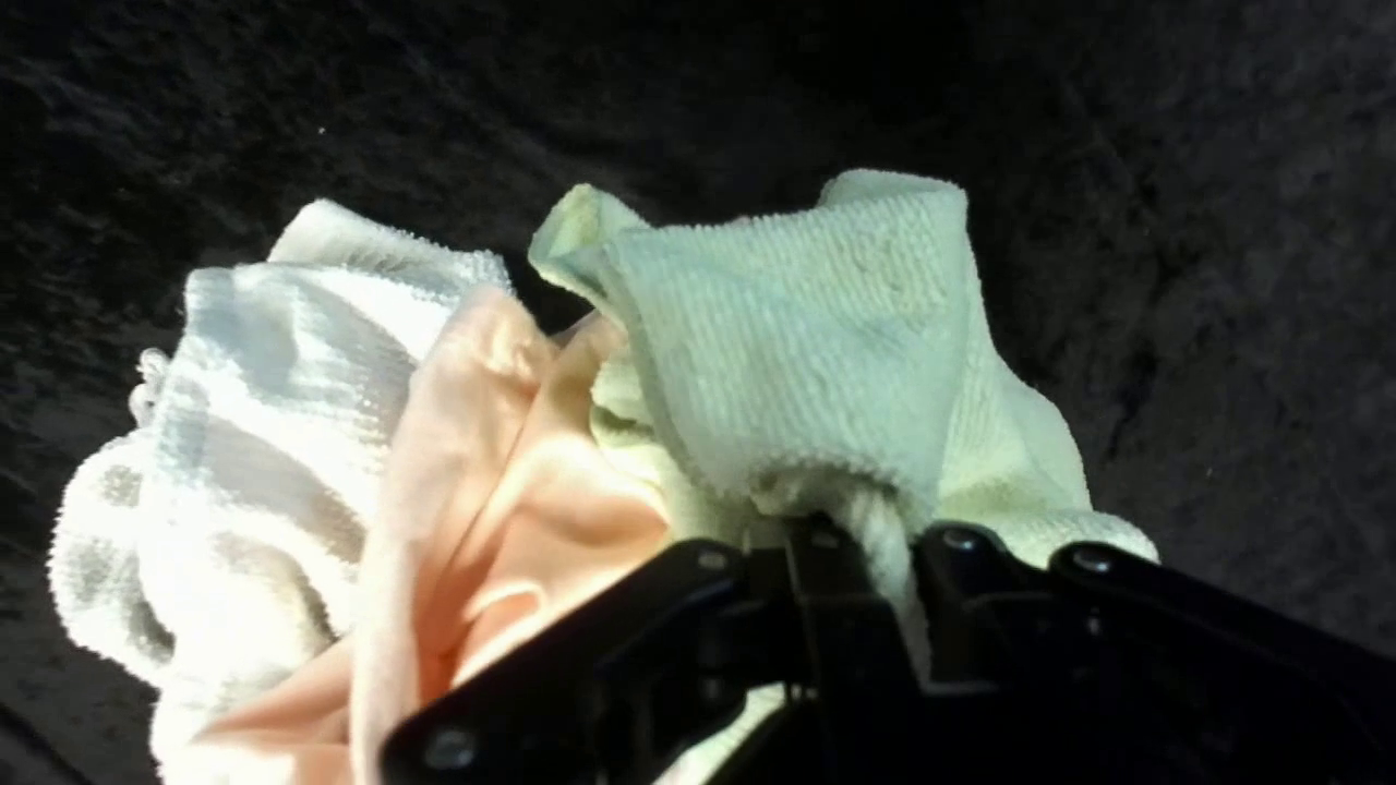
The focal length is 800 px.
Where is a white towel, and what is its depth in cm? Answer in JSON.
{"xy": [215, 514], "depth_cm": 22.4}
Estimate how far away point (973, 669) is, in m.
0.108
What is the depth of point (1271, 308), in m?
0.292
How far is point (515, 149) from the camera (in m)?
0.292
